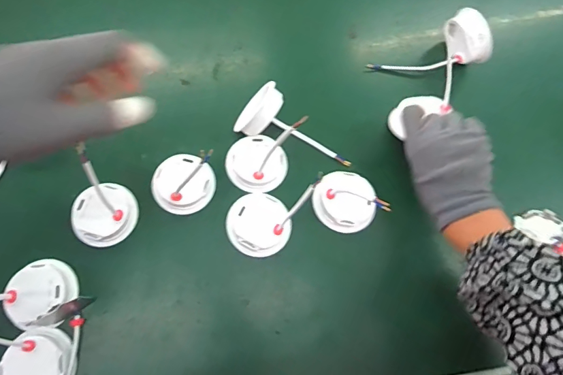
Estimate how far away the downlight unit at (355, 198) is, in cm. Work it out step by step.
Opposite edges: (326, 174), (365, 228)
Actual size ≈ 7.8 cm
Apparent size = √((365 - 326)² + (228 - 174)²) = 67 px
Focal length ≈ 400 px
Depth = focal length × actual size / apparent size = 400 × 7.8 / 67 = 46.6 cm
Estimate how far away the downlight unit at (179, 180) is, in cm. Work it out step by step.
Opposite edges: (150, 184), (216, 184)
Actual size ≈ 7.8 cm
Apparent size = 216 - 150 = 66 px
Depth = focal length × actual size / apparent size = 400 × 7.8 / 66 = 47.3 cm
